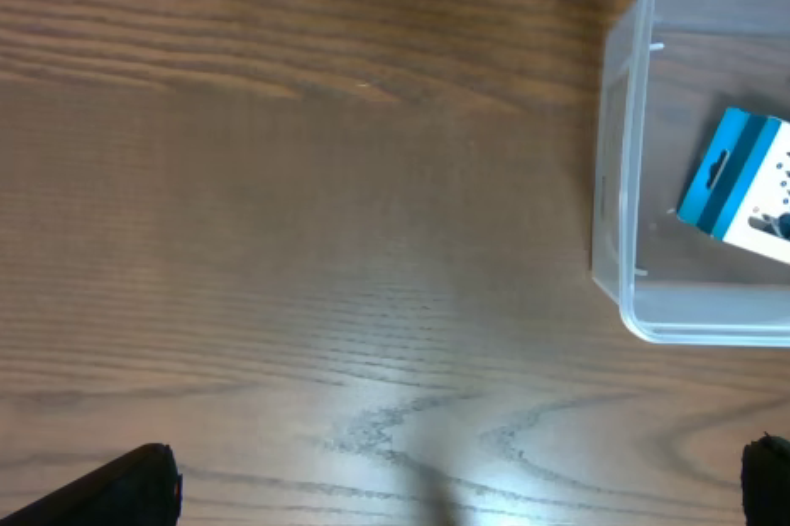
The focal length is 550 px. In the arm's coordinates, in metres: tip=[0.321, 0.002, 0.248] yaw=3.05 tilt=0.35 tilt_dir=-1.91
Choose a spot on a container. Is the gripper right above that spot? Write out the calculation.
Container: pixel (731, 31)
Going straight down, the gripper lands at: (440, 277)
Gap right in the image ≈ 0.184 m
Gap up in the image ≈ 0.158 m
Image right, in the arm's axes = (cos(yaw), sin(yaw)) = (cos(3.05), sin(3.05)) = (-0.996, 0.091)
Image up, in the arm's axes = (-sin(yaw), cos(yaw)) = (-0.091, -0.996)
Move = gap right · image right + gap up · image up = 0.184 · (-0.996, 0.091) + 0.158 · (-0.091, -0.996) = (-0.198, -0.141) m
Goal = tip + move = (0.321, 0.002) + (-0.198, -0.141) = (0.123, -0.139) m
Length of the move = √((-0.198)² + (-0.141)²) = 0.243 m
Lined up (within 0.02 m)? 0.243 ≥ 0.02, so no
